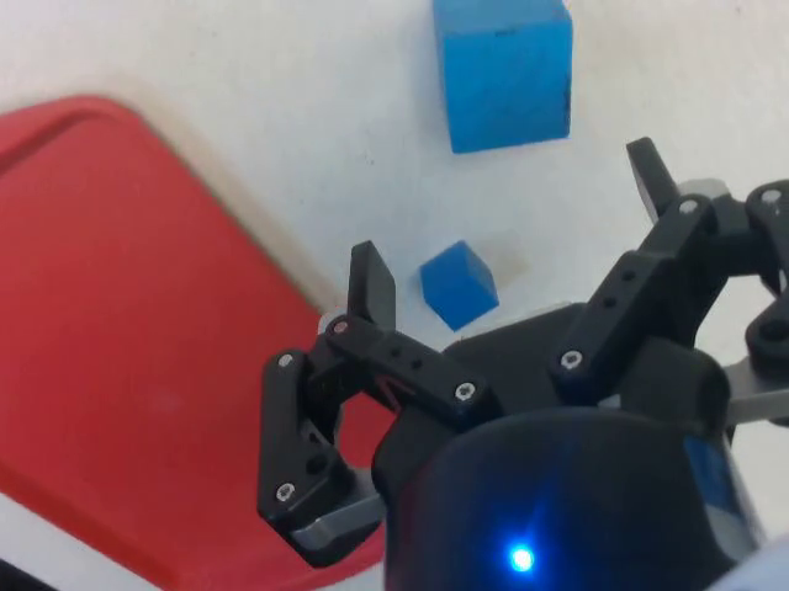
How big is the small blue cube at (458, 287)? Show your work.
Physical size ≈ 3.8 cm
Edges: (438, 255), (477, 317)
Size in the image = √((477 - 438)² + (317 - 255)²) = 73 px
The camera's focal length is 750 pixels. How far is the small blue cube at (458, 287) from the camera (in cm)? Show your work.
Distance = focal length × physical size / size in the image = 750 × 3.8 / 73 = 39.0 cm
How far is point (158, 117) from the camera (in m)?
0.347
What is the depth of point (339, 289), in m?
0.419
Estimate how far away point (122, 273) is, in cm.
40.3
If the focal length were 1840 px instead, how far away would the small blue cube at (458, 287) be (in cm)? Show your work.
Distance = focal length × physical size / size in the image = 1840 × 3.8 / 73 = 95.8 cm
